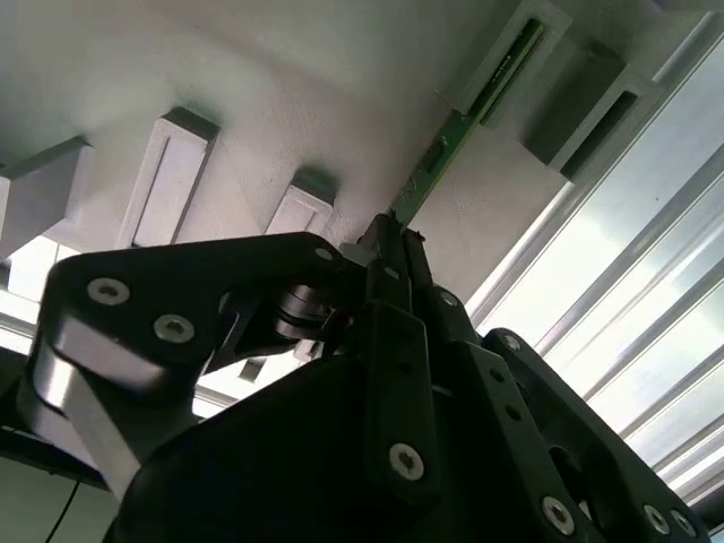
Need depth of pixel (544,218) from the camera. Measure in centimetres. 18.2 centimeters
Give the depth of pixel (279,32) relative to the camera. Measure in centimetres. 14.1 centimeters
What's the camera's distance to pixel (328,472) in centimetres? 6.6 centimeters
